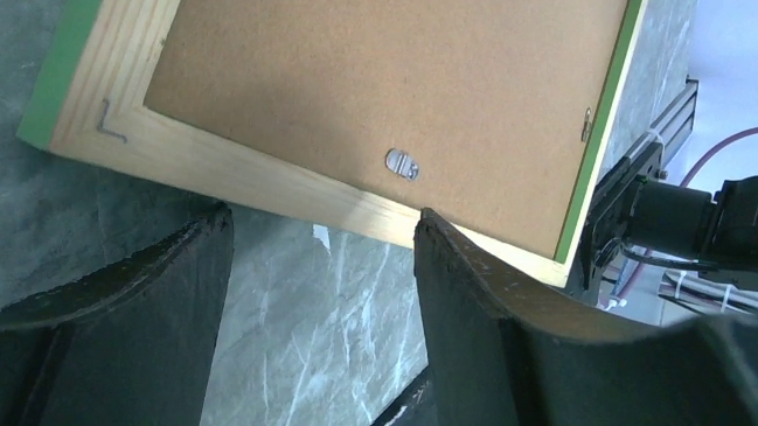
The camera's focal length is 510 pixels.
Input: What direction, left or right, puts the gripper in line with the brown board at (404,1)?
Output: That's right.
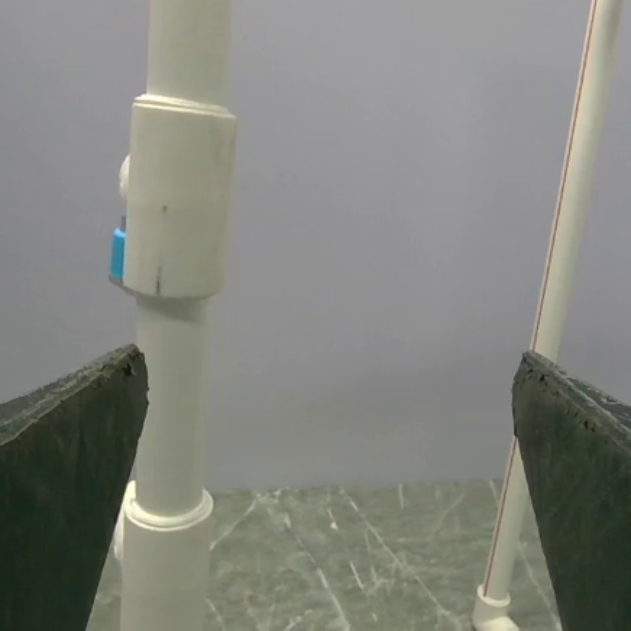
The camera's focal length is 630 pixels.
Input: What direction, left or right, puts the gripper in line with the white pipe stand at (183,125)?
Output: That's left.
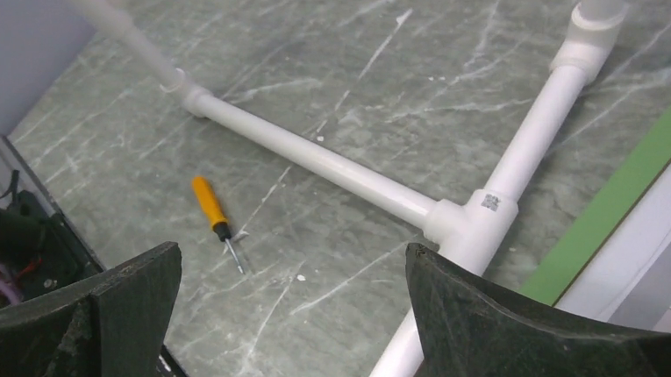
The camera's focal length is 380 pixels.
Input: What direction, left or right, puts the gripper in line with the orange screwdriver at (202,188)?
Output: That's left.
